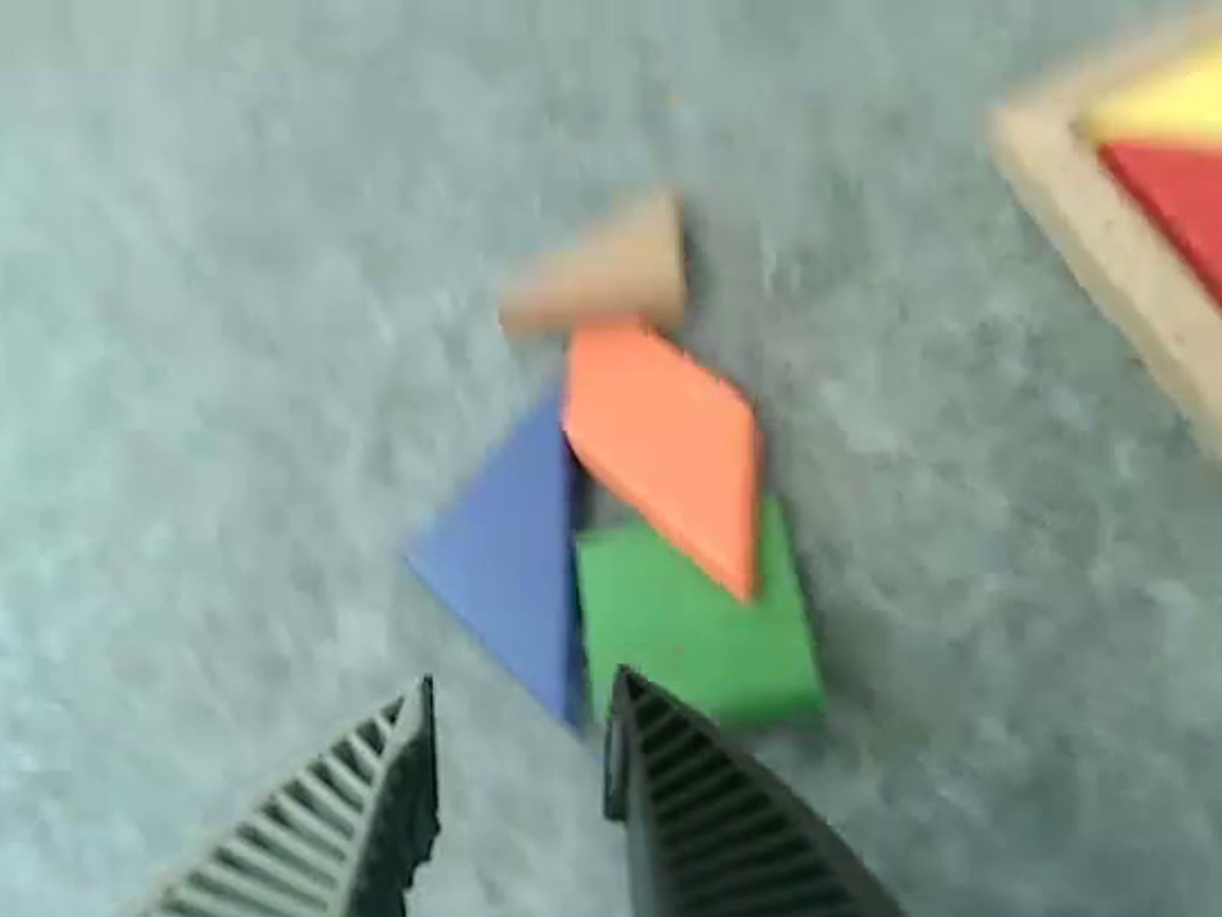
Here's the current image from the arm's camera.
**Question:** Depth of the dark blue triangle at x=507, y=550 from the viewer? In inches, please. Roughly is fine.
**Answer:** The camera is 7in from the dark blue triangle at x=507, y=550.

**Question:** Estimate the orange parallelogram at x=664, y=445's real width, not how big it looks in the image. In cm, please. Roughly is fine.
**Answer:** About 3cm, judging by the image.

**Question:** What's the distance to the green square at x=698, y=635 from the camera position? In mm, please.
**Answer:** Close to 160mm.

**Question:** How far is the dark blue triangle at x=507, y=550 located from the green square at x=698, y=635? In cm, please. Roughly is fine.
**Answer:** ~4cm

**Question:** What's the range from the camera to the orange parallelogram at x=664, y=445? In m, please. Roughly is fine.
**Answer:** The depth is 0.17m.

